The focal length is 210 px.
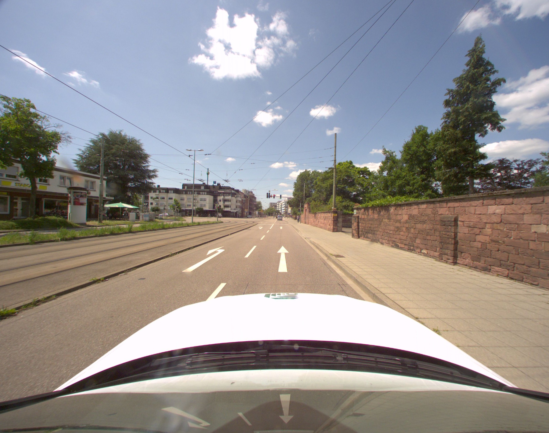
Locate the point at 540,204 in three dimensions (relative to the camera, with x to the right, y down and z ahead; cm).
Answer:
(508, -21, 397)

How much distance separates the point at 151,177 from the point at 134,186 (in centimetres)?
381

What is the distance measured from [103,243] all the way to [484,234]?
49.4 ft

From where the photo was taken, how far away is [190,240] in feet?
40.8

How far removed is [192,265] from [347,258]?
16.1 ft

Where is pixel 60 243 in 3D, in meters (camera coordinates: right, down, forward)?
(-10.49, 1.35, 9.87)

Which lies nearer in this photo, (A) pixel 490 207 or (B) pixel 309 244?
(A) pixel 490 207

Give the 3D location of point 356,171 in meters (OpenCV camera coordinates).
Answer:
(17.62, -9.79, 46.44)

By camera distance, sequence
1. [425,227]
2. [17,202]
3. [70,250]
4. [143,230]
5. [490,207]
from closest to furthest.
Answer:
[490,207], [425,227], [70,250], [143,230], [17,202]

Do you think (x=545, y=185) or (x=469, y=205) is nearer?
(x=545, y=185)

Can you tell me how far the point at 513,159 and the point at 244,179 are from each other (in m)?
51.7

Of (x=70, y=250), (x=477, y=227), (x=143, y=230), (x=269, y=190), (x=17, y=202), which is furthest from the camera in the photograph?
(x=269, y=190)

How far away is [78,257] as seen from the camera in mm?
7097

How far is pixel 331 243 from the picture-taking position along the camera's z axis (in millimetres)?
10372

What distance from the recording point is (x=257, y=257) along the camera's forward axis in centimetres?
754

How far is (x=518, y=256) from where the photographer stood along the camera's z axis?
4329 mm

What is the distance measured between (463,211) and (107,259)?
11068 millimetres

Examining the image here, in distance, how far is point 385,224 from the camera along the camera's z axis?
9.94 meters

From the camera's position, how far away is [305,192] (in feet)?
166

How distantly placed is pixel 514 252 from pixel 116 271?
31.2 ft

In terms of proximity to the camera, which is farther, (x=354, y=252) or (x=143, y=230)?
(x=143, y=230)

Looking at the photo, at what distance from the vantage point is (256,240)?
42.6 feet

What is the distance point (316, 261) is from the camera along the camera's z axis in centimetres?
682
